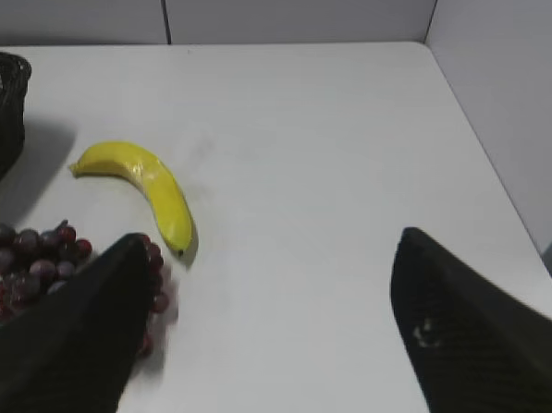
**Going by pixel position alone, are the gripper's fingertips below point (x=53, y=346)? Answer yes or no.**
no

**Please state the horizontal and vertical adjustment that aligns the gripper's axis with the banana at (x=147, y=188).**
127 millimetres left and 138 millimetres down

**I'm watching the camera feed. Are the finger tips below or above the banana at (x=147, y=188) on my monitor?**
below

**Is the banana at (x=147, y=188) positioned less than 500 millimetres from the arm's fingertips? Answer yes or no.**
yes

